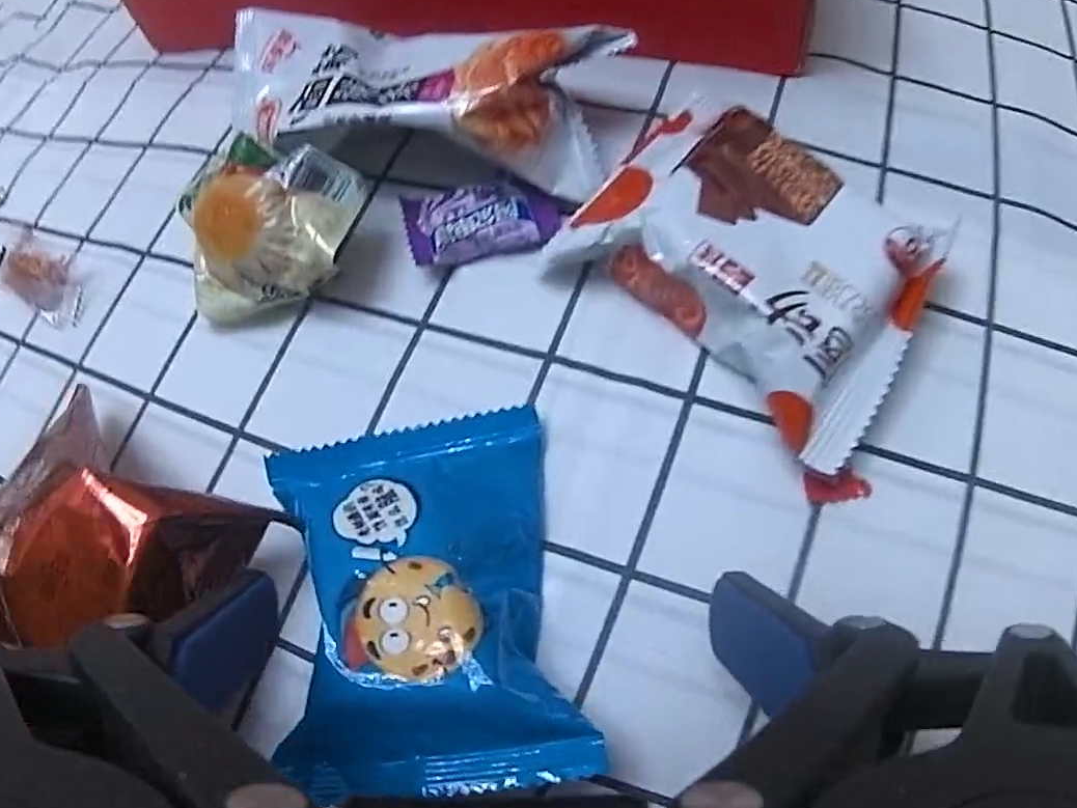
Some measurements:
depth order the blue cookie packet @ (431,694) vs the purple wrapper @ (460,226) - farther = purple wrapper
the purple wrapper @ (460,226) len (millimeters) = 44
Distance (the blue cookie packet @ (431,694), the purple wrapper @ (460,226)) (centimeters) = 12.9
